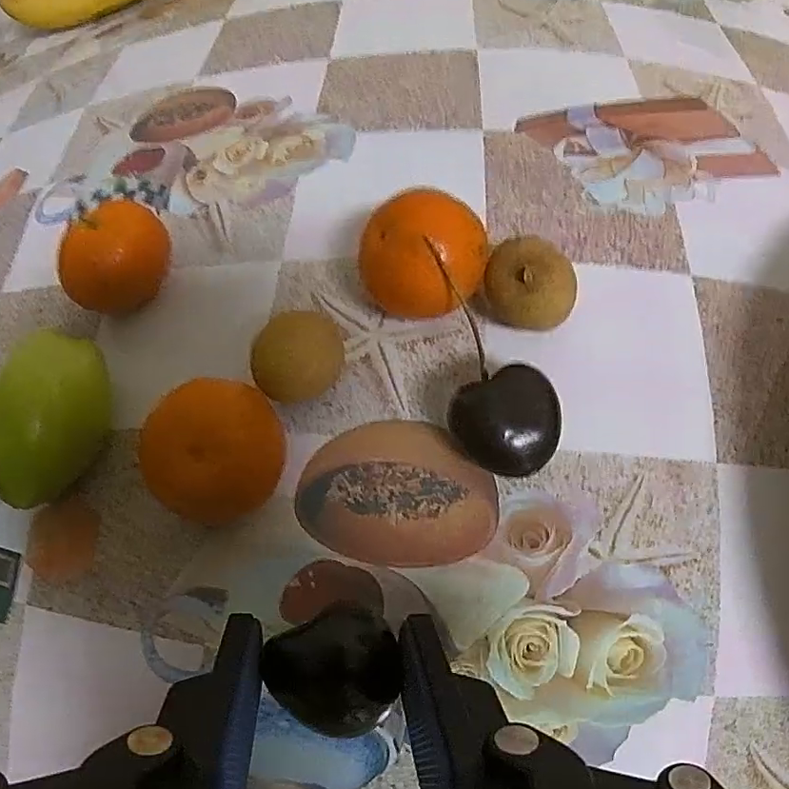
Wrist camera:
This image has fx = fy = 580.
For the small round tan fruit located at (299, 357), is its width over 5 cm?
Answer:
no
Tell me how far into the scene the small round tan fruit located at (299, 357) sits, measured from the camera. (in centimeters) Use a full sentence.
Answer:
Looking through the camera, the small round tan fruit located at (299, 357) is about 14.8 cm away.
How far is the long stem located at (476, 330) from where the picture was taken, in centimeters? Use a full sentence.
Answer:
Looking through the camera, the long stem located at (476, 330) is about 15.4 cm away.
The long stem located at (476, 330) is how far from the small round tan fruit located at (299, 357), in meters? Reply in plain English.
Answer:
Straight-line distance, the small round tan fruit located at (299, 357) to the long stem located at (476, 330): 0.050 m.
